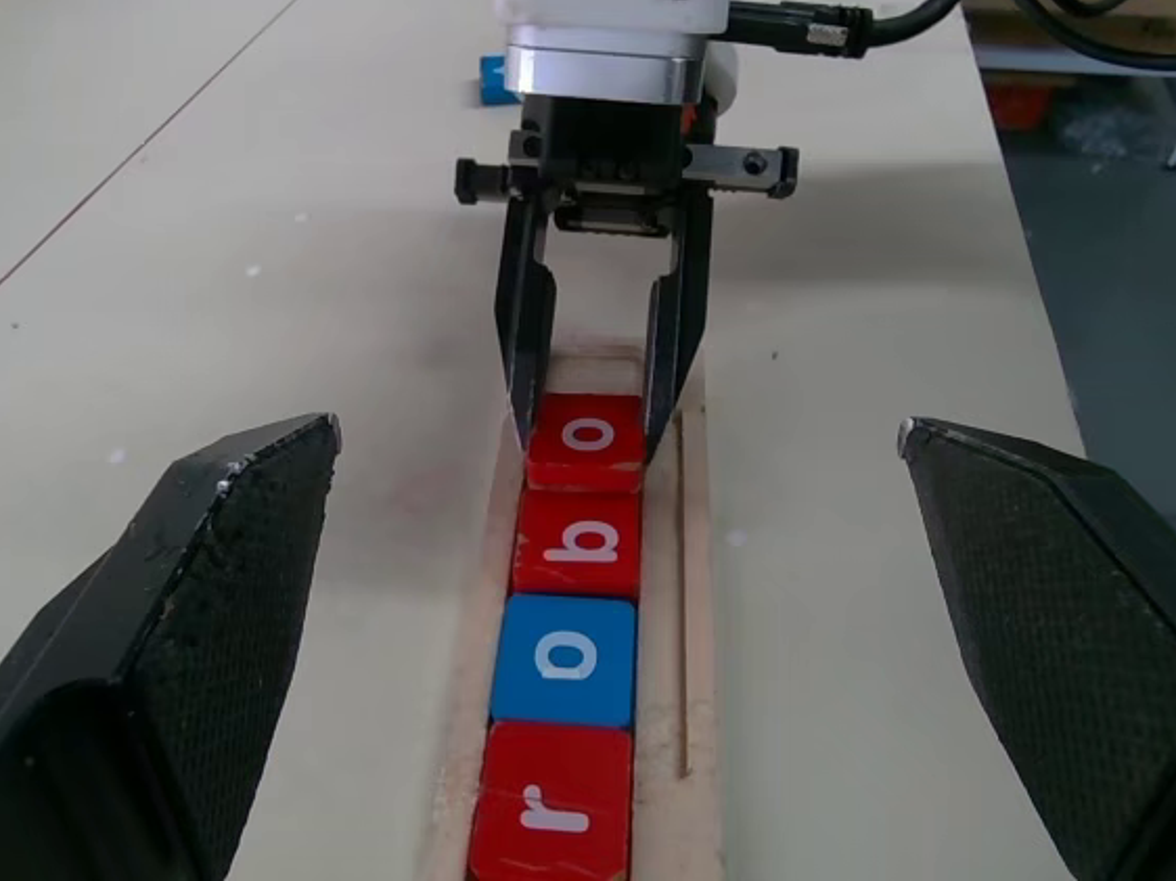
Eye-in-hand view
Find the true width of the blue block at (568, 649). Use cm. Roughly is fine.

3 centimeters

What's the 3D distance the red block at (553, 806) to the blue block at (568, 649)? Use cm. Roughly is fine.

3 centimeters

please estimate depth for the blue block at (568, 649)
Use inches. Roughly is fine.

8 inches

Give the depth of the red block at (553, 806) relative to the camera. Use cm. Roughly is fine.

17 centimeters

